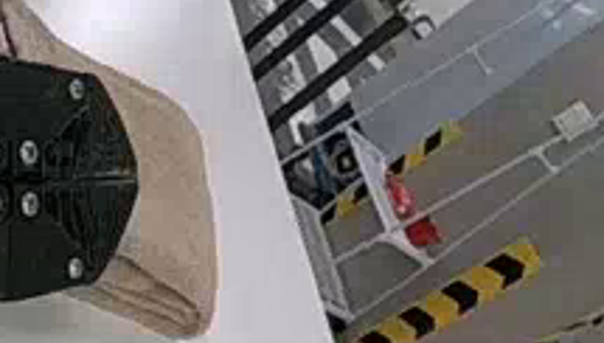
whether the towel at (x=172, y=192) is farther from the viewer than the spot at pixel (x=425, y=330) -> nope
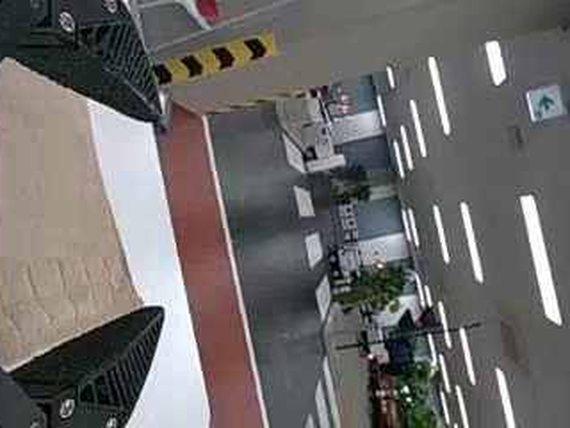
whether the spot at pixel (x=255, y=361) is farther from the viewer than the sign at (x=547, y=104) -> yep
